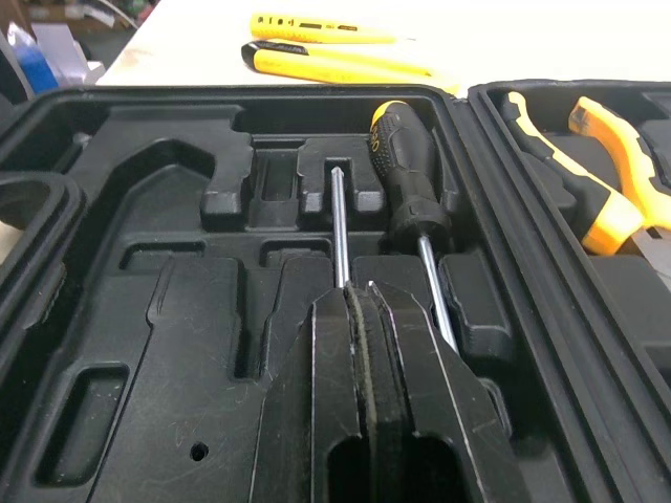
the spot at column 221, row 301 z-depth (cm)	11.7
screwdriver (x, y)	column 338, row 219
